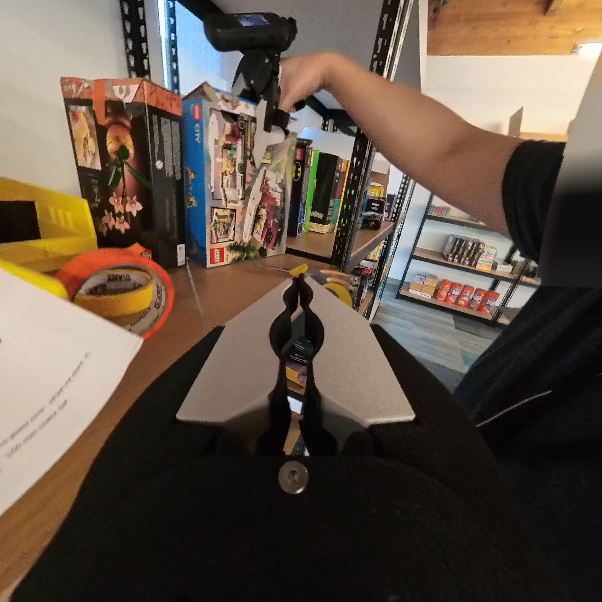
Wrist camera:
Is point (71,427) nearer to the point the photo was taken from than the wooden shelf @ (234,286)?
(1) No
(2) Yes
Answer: 2
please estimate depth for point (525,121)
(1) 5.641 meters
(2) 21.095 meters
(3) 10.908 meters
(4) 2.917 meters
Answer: 4
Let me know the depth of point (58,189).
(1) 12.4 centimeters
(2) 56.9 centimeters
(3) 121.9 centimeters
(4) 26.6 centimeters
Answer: 2
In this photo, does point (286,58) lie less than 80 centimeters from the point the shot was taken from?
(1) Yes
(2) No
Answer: 1
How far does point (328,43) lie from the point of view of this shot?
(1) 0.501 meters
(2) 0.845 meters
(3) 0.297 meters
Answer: 2
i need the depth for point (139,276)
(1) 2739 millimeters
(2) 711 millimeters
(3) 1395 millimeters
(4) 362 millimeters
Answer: 4
